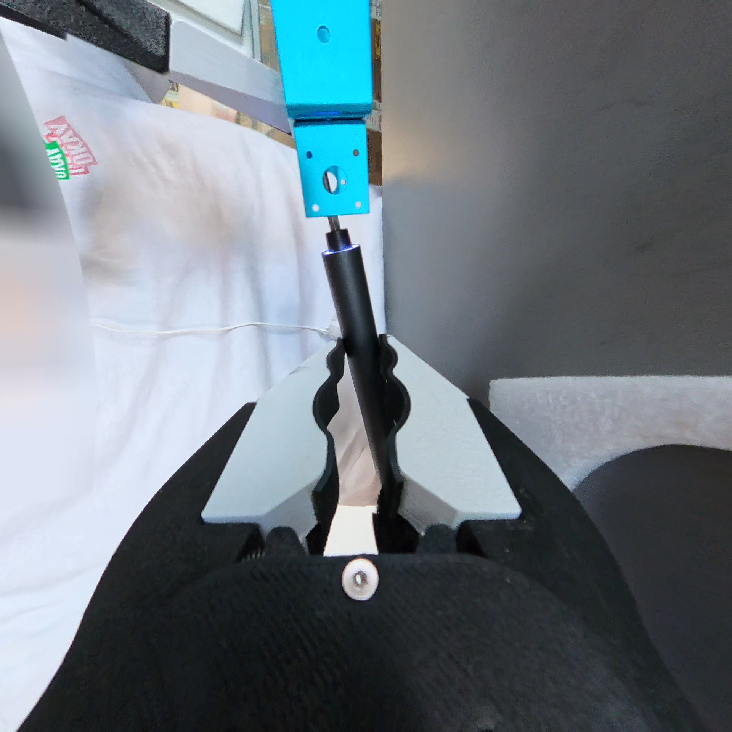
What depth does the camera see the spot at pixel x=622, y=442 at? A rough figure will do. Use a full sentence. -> The estimated depth of the spot at pixel x=622, y=442 from the camera is 3 in.
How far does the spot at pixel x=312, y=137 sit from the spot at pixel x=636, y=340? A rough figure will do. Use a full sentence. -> As the crow flies, the spot at pixel x=636, y=340 to the spot at pixel x=312, y=137 is 4 in.
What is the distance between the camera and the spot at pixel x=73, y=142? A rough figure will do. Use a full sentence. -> The image puts the spot at pixel x=73, y=142 at a depth of 7 in.
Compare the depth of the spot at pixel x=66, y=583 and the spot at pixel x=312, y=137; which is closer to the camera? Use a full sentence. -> Looking at the spot at pixel x=66, y=583 and the spot at pixel x=312, y=137, the camera sits closer to the spot at pixel x=312, y=137.
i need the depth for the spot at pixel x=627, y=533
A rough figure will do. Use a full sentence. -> Looking through the camera, the spot at pixel x=627, y=533 is about 3 in away.
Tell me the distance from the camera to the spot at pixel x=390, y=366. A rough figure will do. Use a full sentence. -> In this image, the depth of the spot at pixel x=390, y=366 is roughly 5 in.
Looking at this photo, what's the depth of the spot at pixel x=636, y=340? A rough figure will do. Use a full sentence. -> The spot at pixel x=636, y=340 appears at a camera distance of 3 in.
